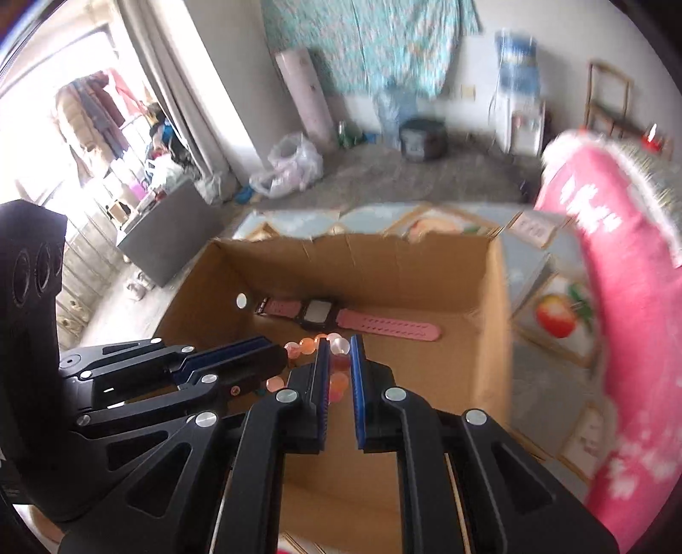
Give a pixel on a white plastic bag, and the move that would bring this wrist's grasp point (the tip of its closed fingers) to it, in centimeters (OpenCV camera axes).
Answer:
[290,165], offset (-30.9, -73.9, 138.9)

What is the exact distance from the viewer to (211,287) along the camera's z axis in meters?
0.299

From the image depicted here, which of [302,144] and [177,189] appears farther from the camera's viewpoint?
[302,144]

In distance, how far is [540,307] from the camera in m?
0.232

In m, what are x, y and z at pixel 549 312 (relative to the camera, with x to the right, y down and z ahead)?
(0.236, 0.038, 0.224)

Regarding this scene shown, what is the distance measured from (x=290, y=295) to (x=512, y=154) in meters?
1.797

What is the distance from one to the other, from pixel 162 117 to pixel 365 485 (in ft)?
7.804

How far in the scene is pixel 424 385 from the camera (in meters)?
0.240

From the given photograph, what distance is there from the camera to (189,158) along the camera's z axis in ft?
4.982

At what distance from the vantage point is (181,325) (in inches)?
10.25

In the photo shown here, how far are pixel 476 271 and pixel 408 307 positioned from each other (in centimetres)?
9.1

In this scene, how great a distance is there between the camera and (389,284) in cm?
26.8

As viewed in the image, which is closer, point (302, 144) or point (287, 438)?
point (287, 438)

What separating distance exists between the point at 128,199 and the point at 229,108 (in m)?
0.919

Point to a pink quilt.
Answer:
(631, 324)

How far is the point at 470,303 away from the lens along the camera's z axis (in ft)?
0.839

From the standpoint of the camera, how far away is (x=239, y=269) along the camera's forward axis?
325 mm

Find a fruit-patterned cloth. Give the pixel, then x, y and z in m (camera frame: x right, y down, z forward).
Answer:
(549, 298), at (0.245, 0.023, 0.233)

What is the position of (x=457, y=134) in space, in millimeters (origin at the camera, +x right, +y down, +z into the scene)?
(828, -1016, 1512)
